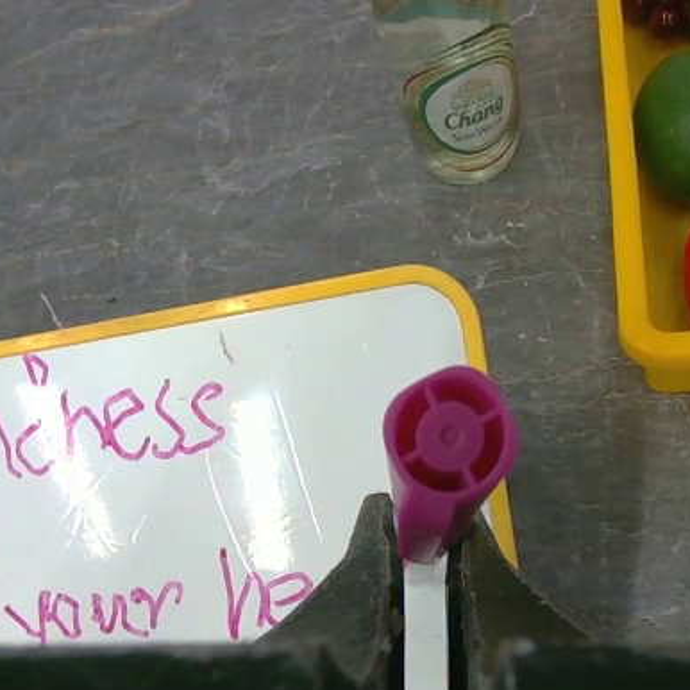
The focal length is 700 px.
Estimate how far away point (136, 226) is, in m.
0.462
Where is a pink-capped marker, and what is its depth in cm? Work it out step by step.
Pixel: (451, 437)
Opposite edges: (390, 471), (516, 454)
Apparent size = sqrt((516 - 390)**2 + (471 - 454)**2) = 127 px
Physical size ~ 1.3 cm
Depth = focal length * physical size / apparent size = 700 * 1.3 / 127 = 7.2 cm
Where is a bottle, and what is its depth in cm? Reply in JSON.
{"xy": [447, 45], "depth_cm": 32.9}
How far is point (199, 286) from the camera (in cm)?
42.7
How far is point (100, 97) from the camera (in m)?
0.531
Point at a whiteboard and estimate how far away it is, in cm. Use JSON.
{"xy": [149, 478], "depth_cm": 23.9}
